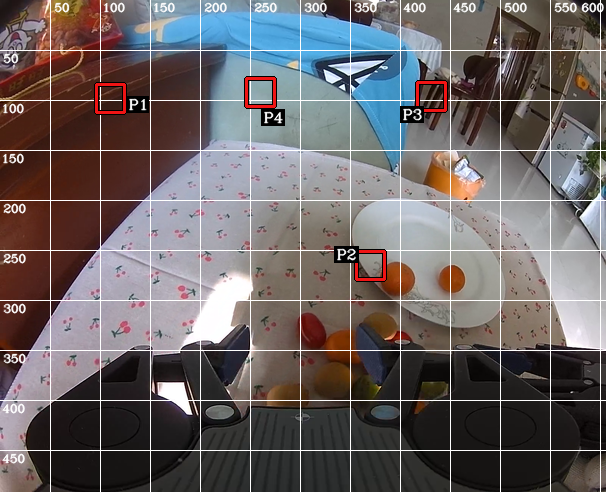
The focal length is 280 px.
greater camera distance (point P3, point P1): point P3
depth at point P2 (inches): 11
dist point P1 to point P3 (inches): 124
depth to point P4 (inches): 15
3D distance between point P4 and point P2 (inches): 13
